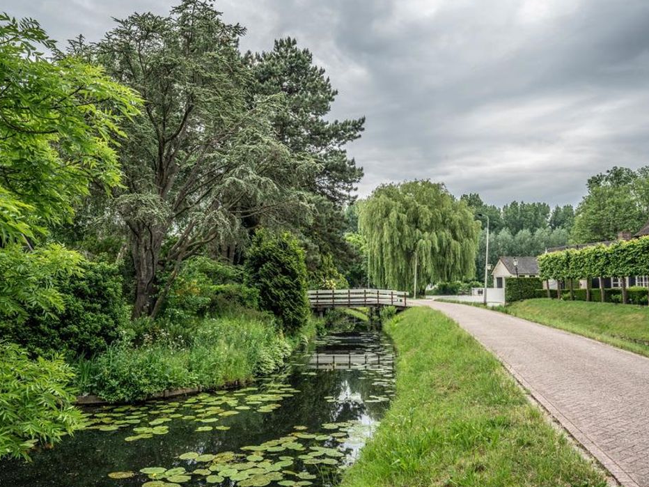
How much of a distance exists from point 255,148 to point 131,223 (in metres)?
4.12

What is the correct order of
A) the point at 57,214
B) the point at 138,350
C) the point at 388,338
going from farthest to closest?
1. the point at 388,338
2. the point at 138,350
3. the point at 57,214

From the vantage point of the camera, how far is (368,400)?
9.22 m

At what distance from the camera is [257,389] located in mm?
10293

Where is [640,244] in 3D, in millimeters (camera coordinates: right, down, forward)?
(15625, 69, 21745)

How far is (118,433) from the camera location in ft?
23.5

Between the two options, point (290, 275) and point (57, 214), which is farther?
point (290, 275)

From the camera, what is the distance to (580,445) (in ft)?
14.3

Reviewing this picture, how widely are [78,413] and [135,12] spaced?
12213mm

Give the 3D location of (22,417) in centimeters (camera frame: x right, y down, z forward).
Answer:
(-236, 136, 348)

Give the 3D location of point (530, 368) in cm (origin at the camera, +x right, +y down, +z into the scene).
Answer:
(389, 235, 829)

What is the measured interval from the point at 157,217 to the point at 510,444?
10.00 meters

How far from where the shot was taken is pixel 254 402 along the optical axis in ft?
29.6

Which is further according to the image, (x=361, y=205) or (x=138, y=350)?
(x=361, y=205)

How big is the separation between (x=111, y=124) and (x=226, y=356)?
789 centimetres

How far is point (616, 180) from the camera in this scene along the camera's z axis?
213ft

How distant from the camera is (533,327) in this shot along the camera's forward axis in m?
15.5

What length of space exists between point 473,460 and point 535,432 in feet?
2.95

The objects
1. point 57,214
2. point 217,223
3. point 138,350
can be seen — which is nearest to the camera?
point 57,214

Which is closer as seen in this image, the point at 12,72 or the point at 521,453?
the point at 12,72

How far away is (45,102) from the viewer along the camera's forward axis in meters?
3.43

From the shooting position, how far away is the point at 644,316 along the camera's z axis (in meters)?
19.6

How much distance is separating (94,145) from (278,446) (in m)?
4.81
